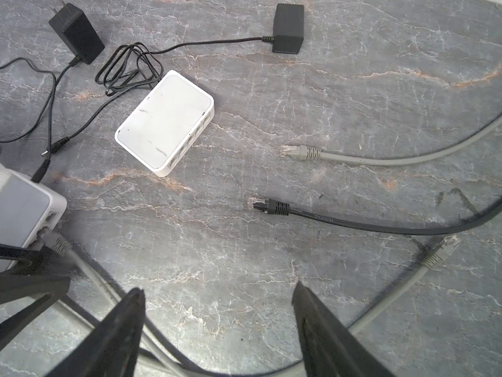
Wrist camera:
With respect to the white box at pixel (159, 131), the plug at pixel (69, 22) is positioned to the left in the frame.
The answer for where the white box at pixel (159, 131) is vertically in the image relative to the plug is down.
